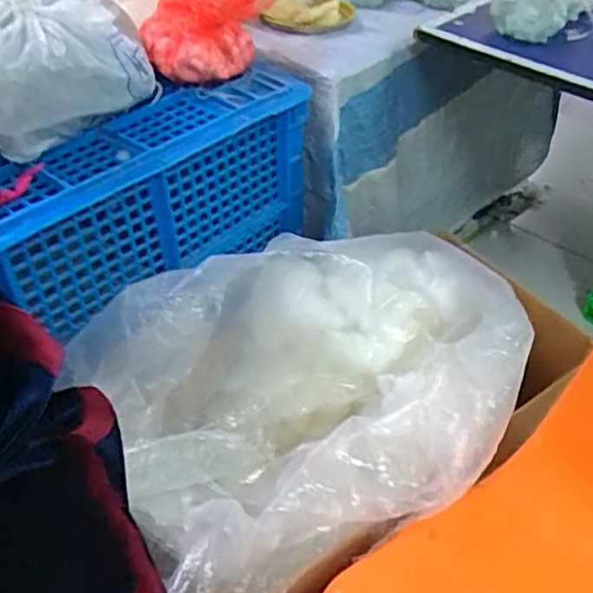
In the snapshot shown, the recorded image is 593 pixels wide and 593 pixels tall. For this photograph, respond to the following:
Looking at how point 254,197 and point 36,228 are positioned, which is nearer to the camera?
point 36,228

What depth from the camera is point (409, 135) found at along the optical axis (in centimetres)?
93.0

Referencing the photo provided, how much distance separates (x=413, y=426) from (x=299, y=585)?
169 millimetres

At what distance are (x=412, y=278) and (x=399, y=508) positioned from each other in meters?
0.284

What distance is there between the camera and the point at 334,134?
80.1 centimetres

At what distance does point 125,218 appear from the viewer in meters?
0.647

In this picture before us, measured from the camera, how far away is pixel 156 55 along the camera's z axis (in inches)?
28.71

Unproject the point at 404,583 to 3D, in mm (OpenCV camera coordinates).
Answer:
(95, 248, 579)

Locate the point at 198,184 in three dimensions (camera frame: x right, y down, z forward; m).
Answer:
(-0.105, -0.122, 0.706)

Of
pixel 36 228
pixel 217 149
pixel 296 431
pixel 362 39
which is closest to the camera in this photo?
pixel 36 228

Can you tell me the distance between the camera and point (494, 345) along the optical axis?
629mm

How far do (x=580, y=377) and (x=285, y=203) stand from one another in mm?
422

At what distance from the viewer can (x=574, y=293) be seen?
124.2 centimetres

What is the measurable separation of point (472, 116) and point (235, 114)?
0.569m

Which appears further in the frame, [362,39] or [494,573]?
[362,39]

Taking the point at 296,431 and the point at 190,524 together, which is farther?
the point at 296,431

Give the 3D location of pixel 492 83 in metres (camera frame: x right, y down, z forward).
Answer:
(0.339, -0.368, 1.078)

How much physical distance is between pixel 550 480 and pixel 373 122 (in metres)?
0.494

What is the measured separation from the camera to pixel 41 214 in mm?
586

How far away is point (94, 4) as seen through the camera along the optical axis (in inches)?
24.88

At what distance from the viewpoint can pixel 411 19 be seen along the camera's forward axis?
89.3 centimetres

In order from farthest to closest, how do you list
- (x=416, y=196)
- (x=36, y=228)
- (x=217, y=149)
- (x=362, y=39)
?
(x=416, y=196)
(x=362, y=39)
(x=217, y=149)
(x=36, y=228)

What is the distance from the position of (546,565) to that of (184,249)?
0.476m
